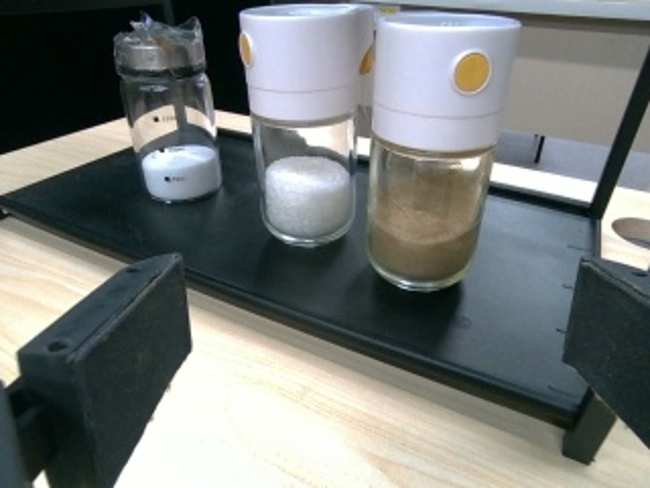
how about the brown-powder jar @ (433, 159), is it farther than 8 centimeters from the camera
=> yes
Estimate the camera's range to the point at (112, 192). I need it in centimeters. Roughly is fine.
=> Estimated at 34 centimeters.
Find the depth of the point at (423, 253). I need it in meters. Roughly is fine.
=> Close to 0.22 meters.
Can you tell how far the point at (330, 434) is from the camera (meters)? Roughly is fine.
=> Around 0.18 meters.
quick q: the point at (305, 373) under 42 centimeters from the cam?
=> yes
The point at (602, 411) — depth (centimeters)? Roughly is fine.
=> I'd say 15 centimeters.
